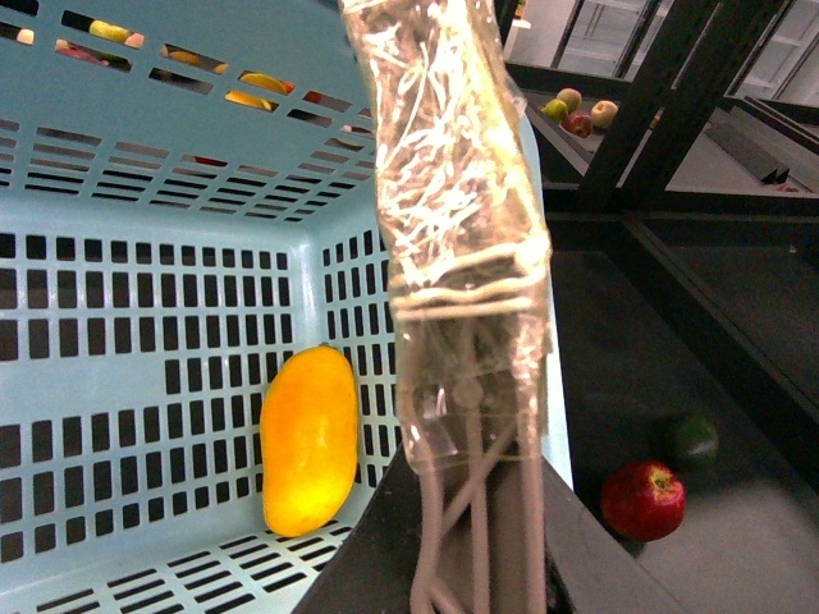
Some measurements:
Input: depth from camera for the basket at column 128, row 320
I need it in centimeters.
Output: 30.2 centimeters or so.
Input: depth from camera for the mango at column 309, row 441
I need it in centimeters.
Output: 29.6 centimeters or so.
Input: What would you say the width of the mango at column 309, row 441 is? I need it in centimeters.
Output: That'd be about 6.0 centimeters.
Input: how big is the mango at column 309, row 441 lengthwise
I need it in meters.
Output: I'd guess 0.112 meters.
